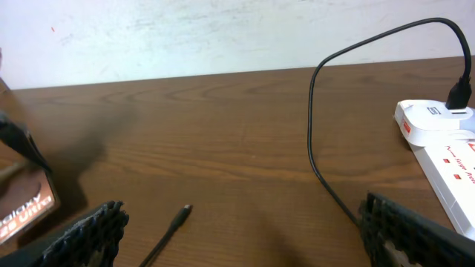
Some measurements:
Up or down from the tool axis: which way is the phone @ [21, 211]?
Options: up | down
down
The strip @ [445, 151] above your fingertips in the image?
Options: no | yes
yes
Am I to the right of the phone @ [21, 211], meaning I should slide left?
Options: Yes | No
Yes
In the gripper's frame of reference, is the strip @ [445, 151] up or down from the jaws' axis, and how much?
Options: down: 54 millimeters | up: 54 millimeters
down: 54 millimeters
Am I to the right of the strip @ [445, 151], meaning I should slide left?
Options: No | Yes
No
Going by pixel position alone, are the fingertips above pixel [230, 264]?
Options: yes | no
yes
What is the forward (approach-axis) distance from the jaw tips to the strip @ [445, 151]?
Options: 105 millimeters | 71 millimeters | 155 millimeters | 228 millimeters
155 millimeters
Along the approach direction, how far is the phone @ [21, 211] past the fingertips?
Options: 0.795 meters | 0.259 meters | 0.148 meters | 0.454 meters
0.148 meters
